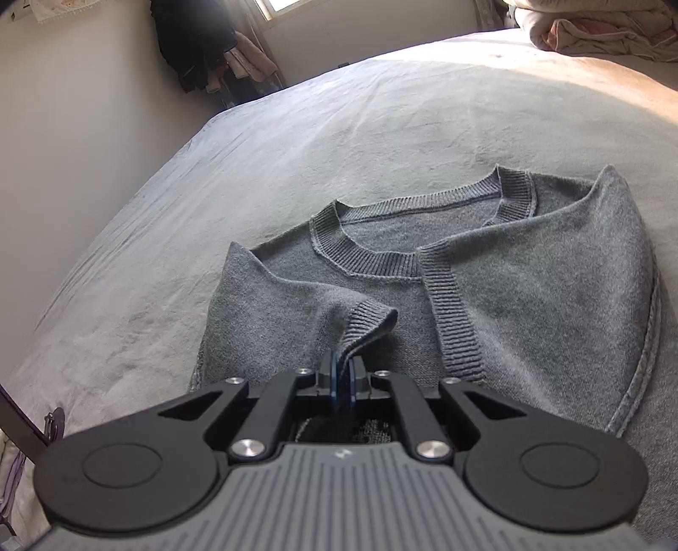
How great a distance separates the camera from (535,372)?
12.2 centimetres

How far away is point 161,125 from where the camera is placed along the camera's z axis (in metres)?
1.629

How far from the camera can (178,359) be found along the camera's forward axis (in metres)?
0.248

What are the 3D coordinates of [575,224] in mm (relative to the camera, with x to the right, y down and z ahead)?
(153, -37, 162)

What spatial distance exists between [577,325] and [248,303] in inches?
7.92

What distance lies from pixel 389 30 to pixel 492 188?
6.880 feet

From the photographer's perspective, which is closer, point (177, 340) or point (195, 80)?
point (177, 340)

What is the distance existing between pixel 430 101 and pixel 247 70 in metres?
1.969

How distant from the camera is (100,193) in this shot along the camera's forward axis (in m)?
1.293

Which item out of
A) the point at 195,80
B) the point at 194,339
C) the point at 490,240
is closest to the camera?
the point at 490,240

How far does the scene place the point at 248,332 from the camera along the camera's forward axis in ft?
0.635

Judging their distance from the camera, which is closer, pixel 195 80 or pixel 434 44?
pixel 434 44

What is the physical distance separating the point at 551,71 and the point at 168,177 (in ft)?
3.519

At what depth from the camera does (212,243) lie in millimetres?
372

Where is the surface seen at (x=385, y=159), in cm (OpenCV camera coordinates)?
(5.1, -13.5, 33.2)

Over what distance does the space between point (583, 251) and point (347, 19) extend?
2.258 meters

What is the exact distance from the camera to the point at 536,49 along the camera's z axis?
473 millimetres

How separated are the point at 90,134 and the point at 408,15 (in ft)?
6.751

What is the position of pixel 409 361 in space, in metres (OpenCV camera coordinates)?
(0.036, 0.042, 0.158)

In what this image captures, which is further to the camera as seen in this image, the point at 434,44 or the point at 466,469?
the point at 434,44

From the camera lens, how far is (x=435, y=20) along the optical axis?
1.444m

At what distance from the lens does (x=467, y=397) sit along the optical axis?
0.077 m

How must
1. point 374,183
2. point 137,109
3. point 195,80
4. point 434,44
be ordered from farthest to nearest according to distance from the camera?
point 195,80, point 137,109, point 434,44, point 374,183
